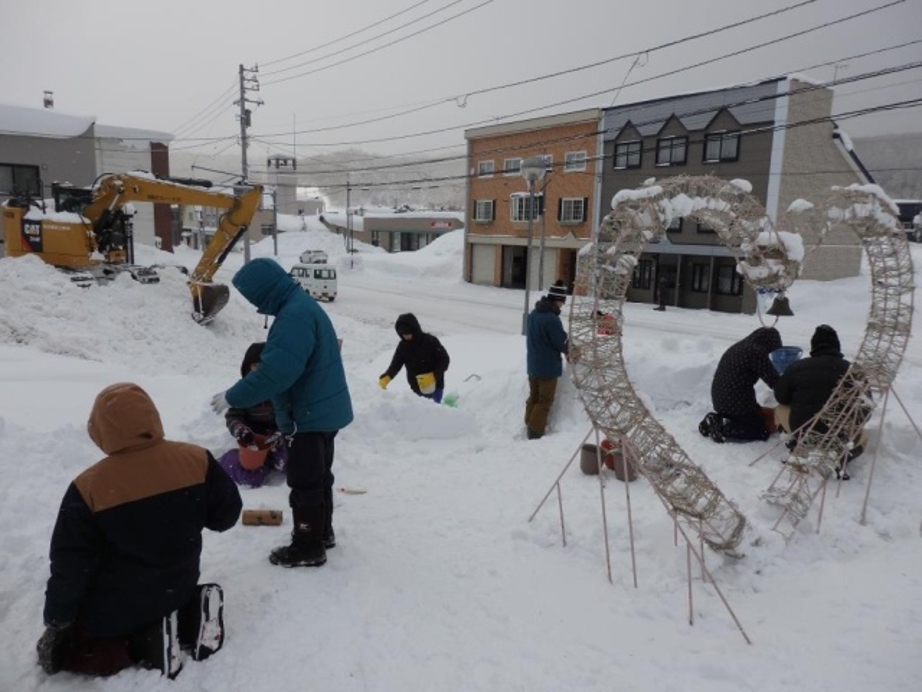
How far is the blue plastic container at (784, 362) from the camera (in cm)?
660.2
